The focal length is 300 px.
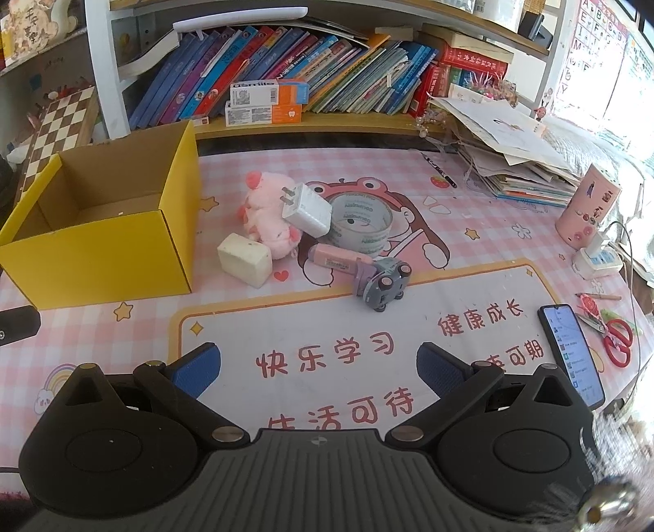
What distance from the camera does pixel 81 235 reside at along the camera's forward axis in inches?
8.66

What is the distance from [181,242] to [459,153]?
0.608 m

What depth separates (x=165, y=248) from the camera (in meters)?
0.262

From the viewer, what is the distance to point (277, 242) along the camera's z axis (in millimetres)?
324

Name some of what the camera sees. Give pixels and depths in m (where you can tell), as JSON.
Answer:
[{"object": "power strip", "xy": [597, 260]}, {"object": "phone", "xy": [572, 352], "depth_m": 0.280}, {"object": "purple toy car", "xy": [382, 282], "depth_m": 0.293}, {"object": "pink case", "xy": [339, 260], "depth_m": 0.340}, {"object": "pink plush pig", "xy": [266, 217], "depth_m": 0.323}, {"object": "tape roll", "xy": [362, 225]}]

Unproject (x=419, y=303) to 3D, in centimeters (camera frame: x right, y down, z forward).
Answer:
(11.5, 3.5, 33.2)

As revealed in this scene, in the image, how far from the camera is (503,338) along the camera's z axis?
1.003 feet

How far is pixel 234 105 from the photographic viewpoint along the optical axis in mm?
477

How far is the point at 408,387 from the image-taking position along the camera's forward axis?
26.7 cm

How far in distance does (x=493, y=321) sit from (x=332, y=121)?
0.465 metres

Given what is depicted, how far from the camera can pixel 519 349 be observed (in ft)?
0.974

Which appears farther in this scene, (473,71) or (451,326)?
(473,71)

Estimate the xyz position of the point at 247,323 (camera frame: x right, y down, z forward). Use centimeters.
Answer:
(-7.1, 5.1, 30.0)

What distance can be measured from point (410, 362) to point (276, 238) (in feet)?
0.621

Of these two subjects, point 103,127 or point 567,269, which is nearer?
point 567,269

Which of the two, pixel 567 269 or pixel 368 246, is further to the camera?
pixel 567 269

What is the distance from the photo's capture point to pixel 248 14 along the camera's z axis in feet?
1.070

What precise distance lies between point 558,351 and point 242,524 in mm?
404
